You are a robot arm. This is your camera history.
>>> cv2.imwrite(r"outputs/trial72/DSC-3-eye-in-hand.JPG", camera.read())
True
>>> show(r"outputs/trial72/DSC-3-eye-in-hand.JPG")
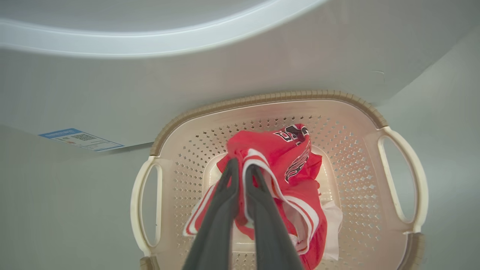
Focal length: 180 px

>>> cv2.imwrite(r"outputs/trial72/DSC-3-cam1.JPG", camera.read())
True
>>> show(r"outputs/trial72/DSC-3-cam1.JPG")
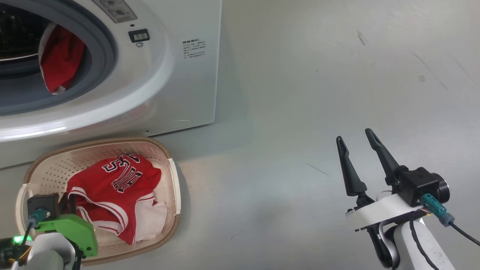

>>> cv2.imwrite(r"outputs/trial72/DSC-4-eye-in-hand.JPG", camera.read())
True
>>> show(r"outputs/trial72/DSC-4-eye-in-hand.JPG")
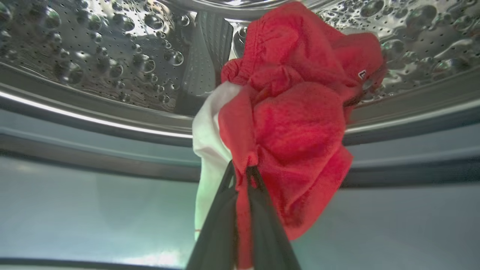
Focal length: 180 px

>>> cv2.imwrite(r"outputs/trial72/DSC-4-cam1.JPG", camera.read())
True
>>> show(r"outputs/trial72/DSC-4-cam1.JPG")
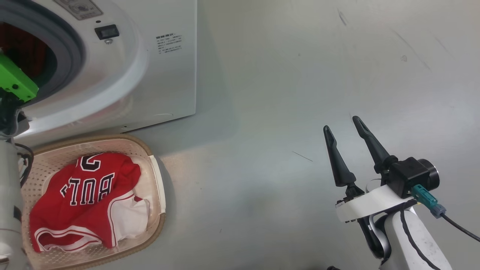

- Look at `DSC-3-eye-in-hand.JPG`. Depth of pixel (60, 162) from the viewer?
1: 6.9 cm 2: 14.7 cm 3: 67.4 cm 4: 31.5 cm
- 4
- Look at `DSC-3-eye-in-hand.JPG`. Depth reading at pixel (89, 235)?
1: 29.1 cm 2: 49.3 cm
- 1
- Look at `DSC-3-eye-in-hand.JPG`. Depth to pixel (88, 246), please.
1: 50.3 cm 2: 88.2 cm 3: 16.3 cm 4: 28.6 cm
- 4
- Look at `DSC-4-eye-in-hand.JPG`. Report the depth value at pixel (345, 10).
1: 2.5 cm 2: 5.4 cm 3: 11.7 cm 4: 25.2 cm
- 4
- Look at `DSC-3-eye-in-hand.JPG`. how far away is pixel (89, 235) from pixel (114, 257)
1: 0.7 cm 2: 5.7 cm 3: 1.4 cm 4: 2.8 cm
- 2
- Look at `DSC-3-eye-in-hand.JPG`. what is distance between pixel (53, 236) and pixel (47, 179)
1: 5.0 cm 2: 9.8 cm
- 2
